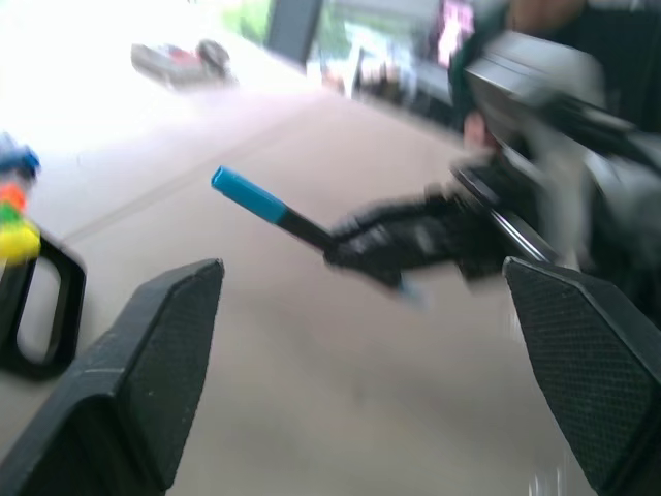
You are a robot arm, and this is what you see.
[request] Please give distance of the surface at [124, 236] from the surface at [368, 402]. Give it in centimetres. A rough figure will do. Leave out the unit.
[reply] 18
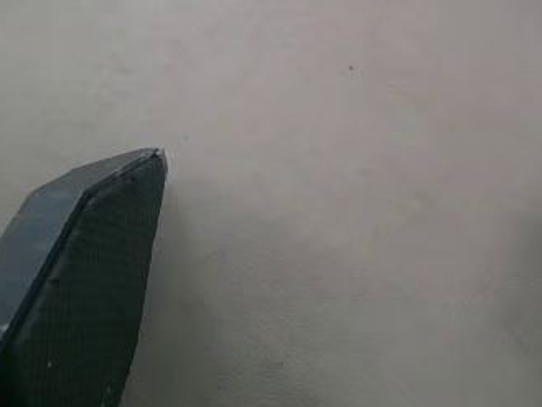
[request] Please give distance of the surface at [264, 58] from the surface at [79, 25]. Give it in centimetres. A rough figure will do. Leave out the unit.
[reply] 3
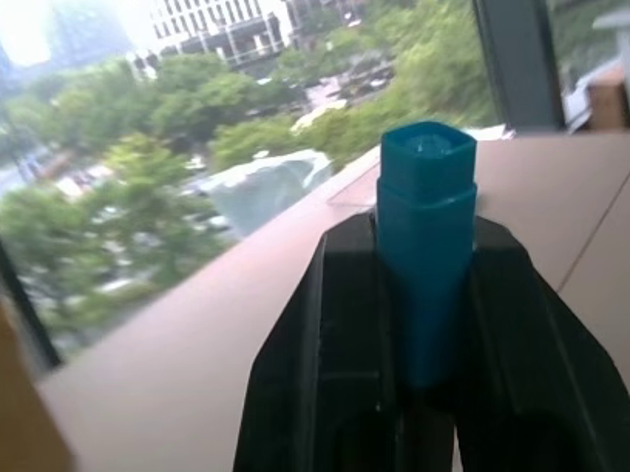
[request] Please give distance of the surface at [428, 215] from the surface at [13, 358]. Give it in centimetres. A rough figure will do. Leave out the unit.
[reply] 40
